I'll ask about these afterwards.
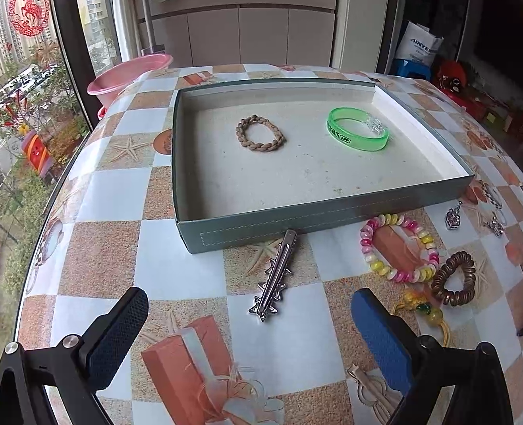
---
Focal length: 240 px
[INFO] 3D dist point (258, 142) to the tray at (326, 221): 10.5 centimetres
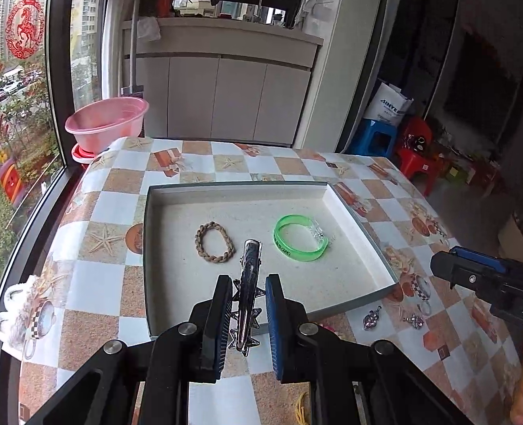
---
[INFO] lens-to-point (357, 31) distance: 107.0 centimetres
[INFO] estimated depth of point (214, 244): 29.9 centimetres
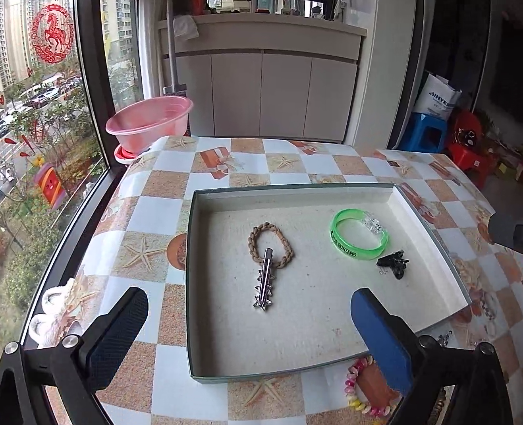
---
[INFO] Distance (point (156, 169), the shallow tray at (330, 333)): 34.1 centimetres
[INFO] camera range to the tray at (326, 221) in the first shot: 17.1 centimetres
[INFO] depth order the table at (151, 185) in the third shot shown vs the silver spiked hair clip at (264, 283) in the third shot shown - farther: The table
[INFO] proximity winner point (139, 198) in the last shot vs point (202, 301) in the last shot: Point (202, 301) in the last shot
